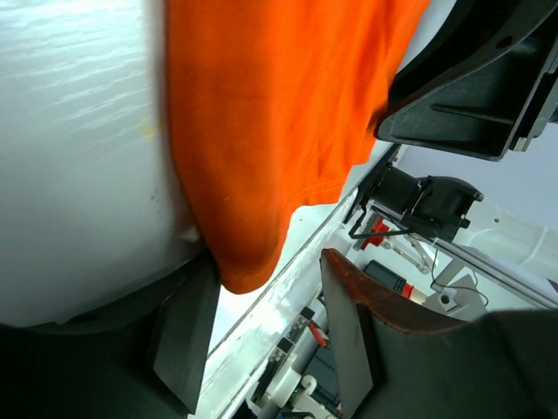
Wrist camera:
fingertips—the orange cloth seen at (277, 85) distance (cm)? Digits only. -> 8.1
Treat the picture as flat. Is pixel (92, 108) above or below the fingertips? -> above
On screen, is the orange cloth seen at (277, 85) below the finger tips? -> no
